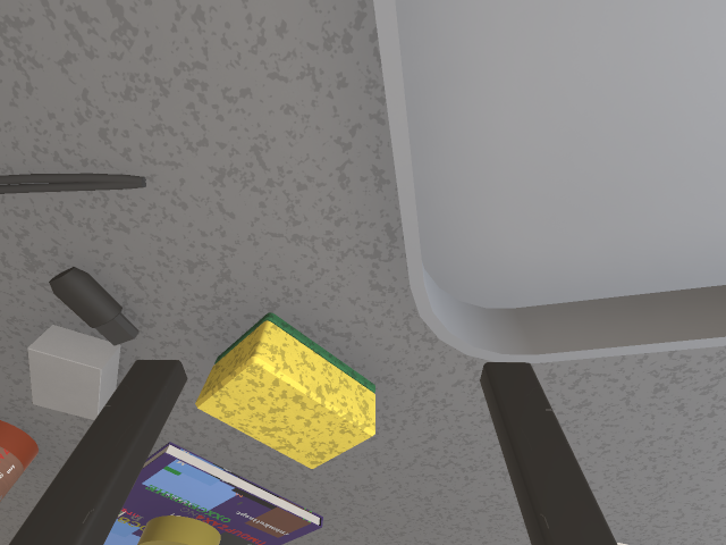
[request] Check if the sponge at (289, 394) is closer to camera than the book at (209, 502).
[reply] Yes
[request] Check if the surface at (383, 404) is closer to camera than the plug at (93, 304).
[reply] No
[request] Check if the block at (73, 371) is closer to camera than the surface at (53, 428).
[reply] Yes
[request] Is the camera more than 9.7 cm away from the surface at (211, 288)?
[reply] Yes
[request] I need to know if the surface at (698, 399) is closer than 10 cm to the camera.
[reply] No
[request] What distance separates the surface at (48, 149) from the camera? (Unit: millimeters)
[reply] 160
